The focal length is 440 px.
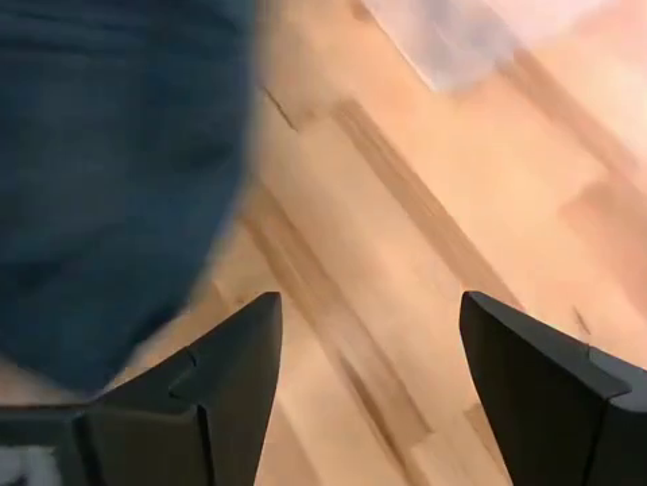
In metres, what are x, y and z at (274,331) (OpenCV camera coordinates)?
(-0.010, 0.019, 0.095)

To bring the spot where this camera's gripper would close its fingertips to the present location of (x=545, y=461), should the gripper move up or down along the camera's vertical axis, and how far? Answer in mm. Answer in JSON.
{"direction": "down", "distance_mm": 18}

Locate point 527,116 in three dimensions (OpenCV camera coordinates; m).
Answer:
(0.119, -0.073, 0.250)

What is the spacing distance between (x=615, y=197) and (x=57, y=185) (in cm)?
32.1

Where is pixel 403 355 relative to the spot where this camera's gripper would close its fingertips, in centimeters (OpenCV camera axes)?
(2.7, 3.9, 11.6)

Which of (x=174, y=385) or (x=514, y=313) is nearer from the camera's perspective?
(x=174, y=385)

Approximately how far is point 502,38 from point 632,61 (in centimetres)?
7.5

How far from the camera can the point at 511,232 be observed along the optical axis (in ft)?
0.76

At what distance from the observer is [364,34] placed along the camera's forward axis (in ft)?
0.94

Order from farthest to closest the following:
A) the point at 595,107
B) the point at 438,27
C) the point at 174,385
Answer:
the point at 438,27 > the point at 595,107 > the point at 174,385

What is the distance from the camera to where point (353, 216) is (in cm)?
25.2

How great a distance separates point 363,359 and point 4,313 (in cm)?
21.2

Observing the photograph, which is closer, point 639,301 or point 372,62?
point 639,301

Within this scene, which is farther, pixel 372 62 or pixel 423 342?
pixel 372 62

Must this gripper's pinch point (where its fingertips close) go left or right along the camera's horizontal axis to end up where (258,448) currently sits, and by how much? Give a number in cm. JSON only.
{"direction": "left", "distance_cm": 2.7}

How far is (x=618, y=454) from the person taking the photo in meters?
0.06

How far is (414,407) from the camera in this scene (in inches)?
8.53

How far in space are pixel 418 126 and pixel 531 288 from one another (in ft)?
0.37

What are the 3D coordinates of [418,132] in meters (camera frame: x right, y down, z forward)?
(0.057, -0.065, 0.260)

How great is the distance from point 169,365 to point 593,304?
216 mm

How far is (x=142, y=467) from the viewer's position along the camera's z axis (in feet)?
0.14

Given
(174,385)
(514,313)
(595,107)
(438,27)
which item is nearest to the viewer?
(174,385)

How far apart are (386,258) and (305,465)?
0.372 ft

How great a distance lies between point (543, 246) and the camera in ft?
0.74

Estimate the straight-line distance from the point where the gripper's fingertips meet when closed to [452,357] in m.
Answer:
0.13

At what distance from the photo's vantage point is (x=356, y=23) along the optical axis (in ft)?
0.95

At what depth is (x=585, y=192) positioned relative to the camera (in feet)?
0.76
